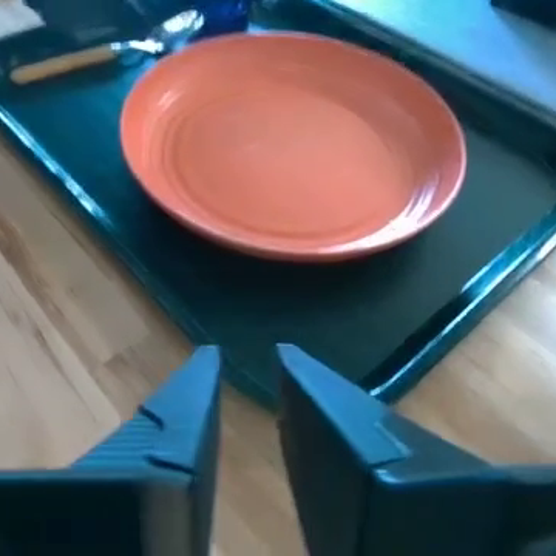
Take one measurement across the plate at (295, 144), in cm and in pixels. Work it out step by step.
True size ~ 24.0 cm
Edges: (122, 146), (464, 146)
Size in the image = 464 - 122 = 342 px
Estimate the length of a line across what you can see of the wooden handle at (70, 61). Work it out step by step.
True size ~ 10.1 cm
Edges: (12, 78), (114, 50)
Size in the image = sqrt((114 - 12)**2 + (78 - 50)**2) = 106 px
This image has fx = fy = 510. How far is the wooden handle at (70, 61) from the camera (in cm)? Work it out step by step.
Depth = focal length * true size / size in the image = 510 * 10.1 / 106 = 48.6 cm
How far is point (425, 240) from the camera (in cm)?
35.2
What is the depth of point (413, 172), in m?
0.367
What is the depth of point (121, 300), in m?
0.316
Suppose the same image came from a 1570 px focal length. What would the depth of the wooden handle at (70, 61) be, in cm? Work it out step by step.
Depth = focal length * true size / size in the image = 1570 * 10.1 / 106 = 149.6 cm
